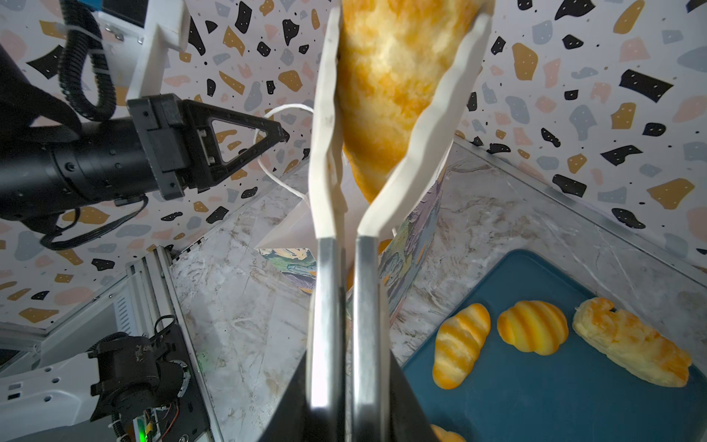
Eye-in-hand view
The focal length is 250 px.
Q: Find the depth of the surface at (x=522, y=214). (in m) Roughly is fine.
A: 0.48 m
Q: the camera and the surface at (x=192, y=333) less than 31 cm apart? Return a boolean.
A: false
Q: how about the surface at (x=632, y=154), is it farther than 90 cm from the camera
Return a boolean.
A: false
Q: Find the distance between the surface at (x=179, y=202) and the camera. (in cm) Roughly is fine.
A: 59 cm
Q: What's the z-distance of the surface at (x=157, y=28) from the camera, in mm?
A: 188 mm
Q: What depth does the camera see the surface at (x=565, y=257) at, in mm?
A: 431 mm
